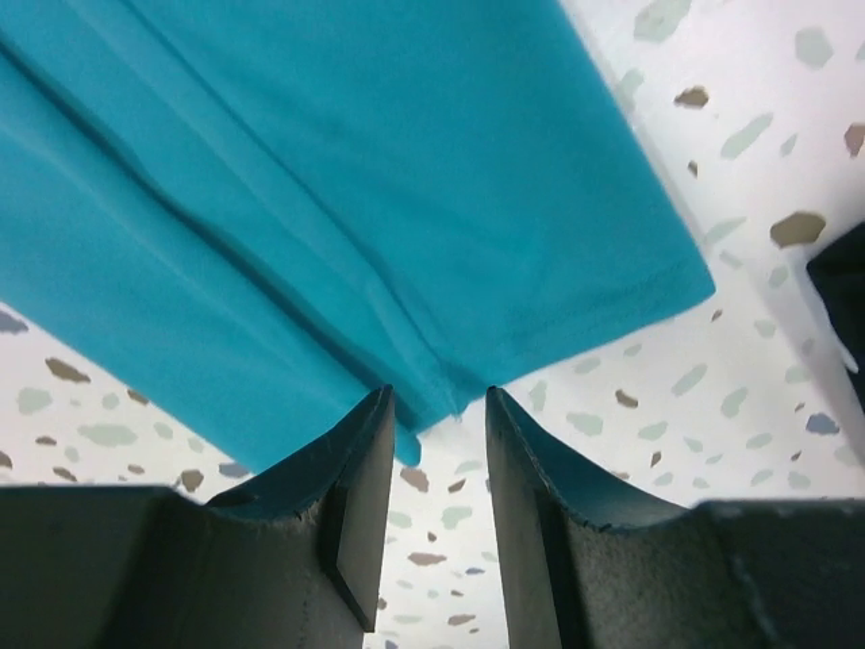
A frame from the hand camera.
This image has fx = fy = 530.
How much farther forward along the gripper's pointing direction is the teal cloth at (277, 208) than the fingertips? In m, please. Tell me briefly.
Approx. 0.075 m.

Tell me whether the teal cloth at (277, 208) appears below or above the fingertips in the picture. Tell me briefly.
In the picture, the teal cloth at (277, 208) is above the fingertips.

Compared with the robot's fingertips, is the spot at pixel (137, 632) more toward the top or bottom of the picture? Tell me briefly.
The spot at pixel (137, 632) is nearer the bottom of the picture than the robot's fingertips.

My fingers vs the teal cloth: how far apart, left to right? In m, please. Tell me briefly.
Best guess: 0.059 m to the left.

